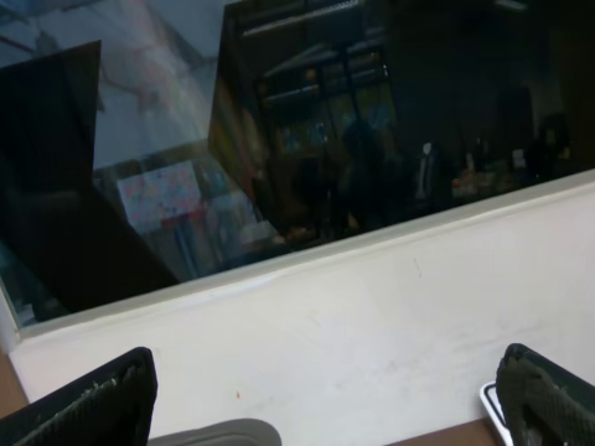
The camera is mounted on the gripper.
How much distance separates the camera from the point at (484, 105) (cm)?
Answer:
about 62.8 cm
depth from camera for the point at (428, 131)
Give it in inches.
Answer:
about 25.2 in
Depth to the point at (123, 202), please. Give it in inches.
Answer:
about 26.8 in
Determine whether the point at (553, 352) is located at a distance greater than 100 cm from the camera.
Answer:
no
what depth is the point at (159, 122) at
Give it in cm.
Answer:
about 65.1 cm
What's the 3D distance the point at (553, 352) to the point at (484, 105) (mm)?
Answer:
about 448 mm
